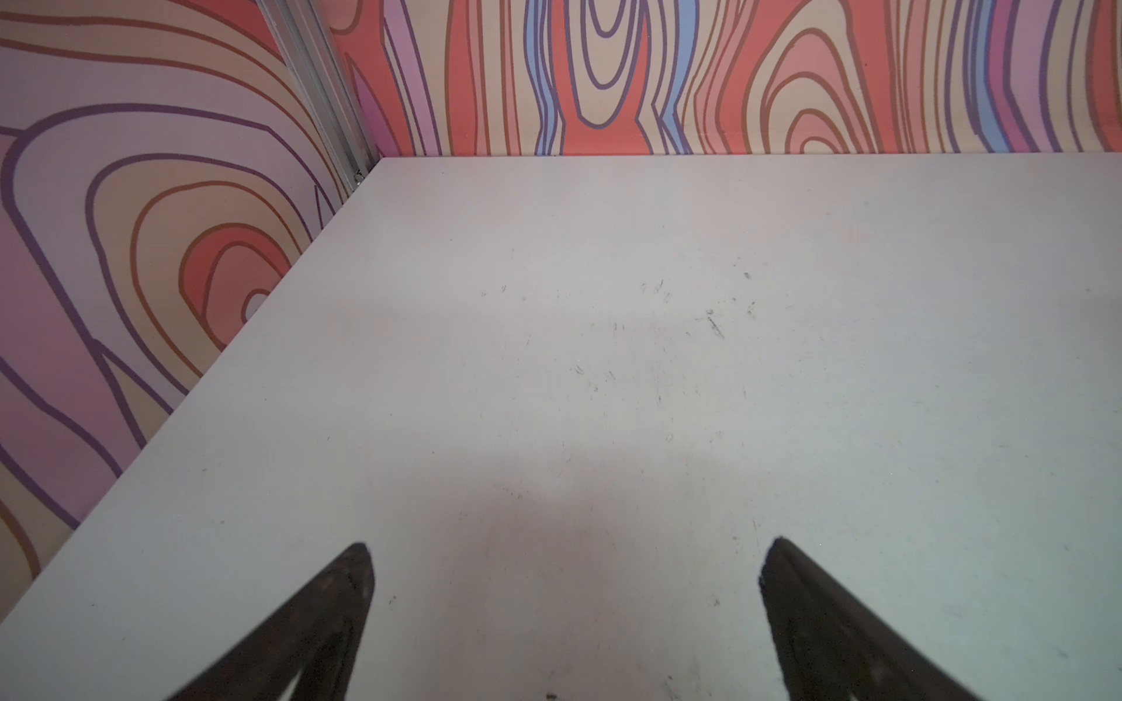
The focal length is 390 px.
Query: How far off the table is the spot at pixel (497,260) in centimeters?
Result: Relative to the table, the height of the spot at pixel (497,260) is 0.0 cm.
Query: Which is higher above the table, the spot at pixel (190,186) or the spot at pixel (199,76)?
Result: Of the spot at pixel (190,186) and the spot at pixel (199,76), the spot at pixel (199,76) is higher.
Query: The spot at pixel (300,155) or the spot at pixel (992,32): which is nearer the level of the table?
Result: Of the spot at pixel (300,155) and the spot at pixel (992,32), the spot at pixel (300,155) is lower.
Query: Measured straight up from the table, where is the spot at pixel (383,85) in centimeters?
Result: Relative to the table, the height of the spot at pixel (383,85) is 5.1 cm.
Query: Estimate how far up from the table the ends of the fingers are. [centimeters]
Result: The fingertips are 7.3 cm off the table.
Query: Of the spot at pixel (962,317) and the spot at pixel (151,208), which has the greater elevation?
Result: Of the spot at pixel (962,317) and the spot at pixel (151,208), the spot at pixel (151,208) is higher.
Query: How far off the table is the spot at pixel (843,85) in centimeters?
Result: Relative to the table, the height of the spot at pixel (843,85) is 3.7 cm.
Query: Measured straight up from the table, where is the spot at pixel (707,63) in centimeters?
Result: The spot at pixel (707,63) is 5.7 cm above the table.
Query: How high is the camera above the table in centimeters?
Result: The lens's height over the table is 17.7 cm.
